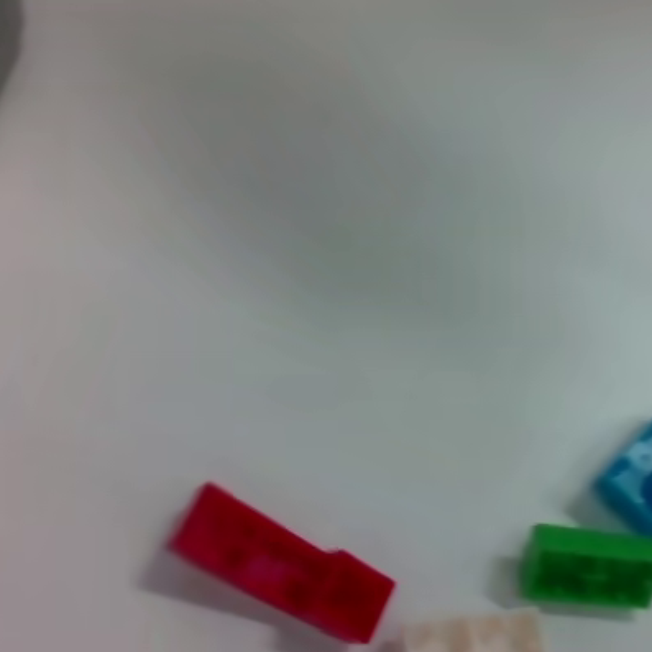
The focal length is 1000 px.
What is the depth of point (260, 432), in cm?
24.2
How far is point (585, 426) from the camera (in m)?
0.261
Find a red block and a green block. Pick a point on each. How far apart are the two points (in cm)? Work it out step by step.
Red block: pixel (329, 590), depth ≈ 22.3 cm
Green block: pixel (572, 565), depth ≈ 23.5 cm
Gap across the image ≈ 5.6 cm
Depth gap = 23.5 − 22.3 = 1.2 cm
Total distance = √(gap across the image² + depth gap²) = √(5.6² + 1.2²) = 5.7 cm
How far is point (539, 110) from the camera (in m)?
0.302
